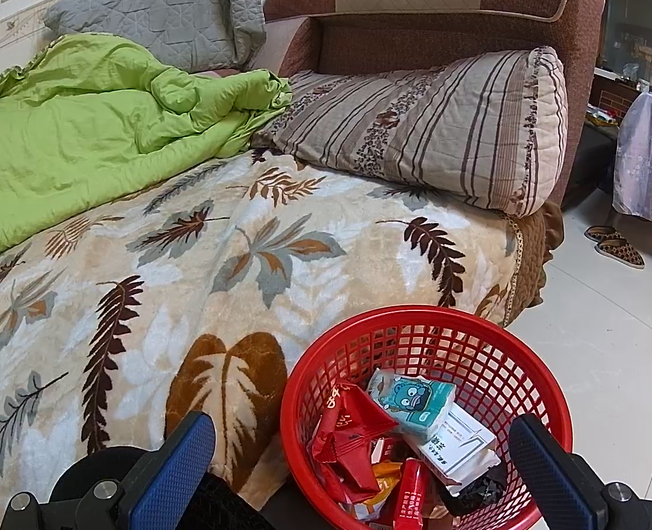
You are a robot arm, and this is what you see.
Would you say the point at (179, 500) or the point at (188, 193) is farther from the camera? The point at (188, 193).
How far do you reckon the point at (188, 193) is from the point at (313, 496)? Round it. About 53 cm.
Work out how far the point at (573, 177) is from the camera's viewpoint. Round it. About 130 cm.
